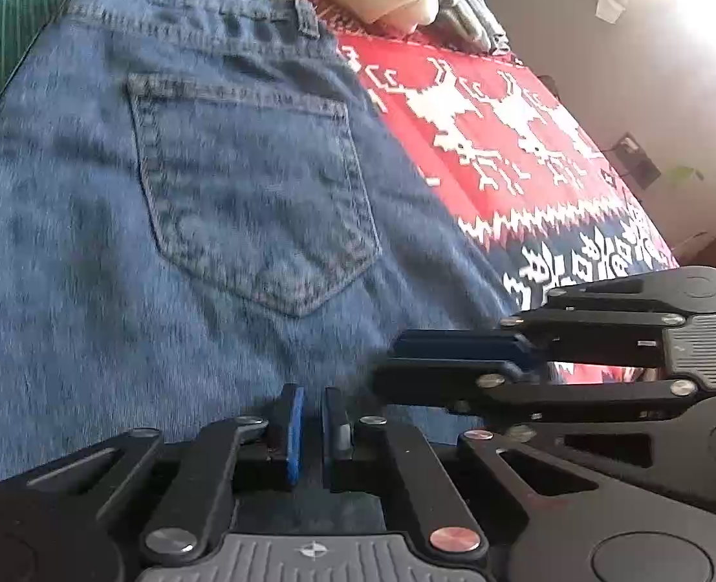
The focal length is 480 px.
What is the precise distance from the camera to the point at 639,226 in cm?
44.1

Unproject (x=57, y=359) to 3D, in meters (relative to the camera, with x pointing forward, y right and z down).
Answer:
(0.133, -0.097, 0.023)

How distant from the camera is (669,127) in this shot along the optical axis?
1.19 metres

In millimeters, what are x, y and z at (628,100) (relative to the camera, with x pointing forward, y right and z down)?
(1265, 870, -593)

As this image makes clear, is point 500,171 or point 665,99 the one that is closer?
point 500,171

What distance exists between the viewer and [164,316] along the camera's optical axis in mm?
159

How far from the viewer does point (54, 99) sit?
0.553ft

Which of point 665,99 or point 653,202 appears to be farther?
point 653,202

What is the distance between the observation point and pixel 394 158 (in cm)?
26.3

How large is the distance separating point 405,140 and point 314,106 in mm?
84

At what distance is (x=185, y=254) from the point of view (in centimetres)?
17.5

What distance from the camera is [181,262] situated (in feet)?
0.57

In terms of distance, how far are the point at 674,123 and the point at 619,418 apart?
4.884 ft

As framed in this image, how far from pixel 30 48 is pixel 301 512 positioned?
0.23m

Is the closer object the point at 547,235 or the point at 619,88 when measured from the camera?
the point at 547,235

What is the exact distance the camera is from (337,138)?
24.7 centimetres

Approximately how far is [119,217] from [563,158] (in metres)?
0.41
